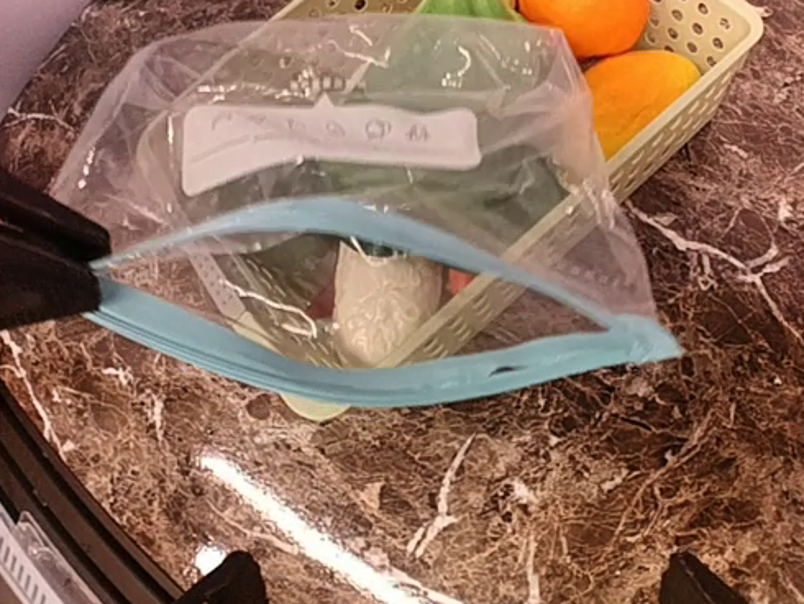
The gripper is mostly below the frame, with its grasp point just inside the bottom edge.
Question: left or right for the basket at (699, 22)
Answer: right

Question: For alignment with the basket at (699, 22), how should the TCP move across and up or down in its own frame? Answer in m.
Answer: right: 0.130m; up: 0.113m

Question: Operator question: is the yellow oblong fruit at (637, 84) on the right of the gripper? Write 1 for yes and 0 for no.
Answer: 1

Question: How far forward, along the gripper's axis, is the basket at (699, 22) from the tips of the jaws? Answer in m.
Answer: 0.244m

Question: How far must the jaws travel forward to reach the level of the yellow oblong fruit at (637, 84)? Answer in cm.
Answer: 22.2cm

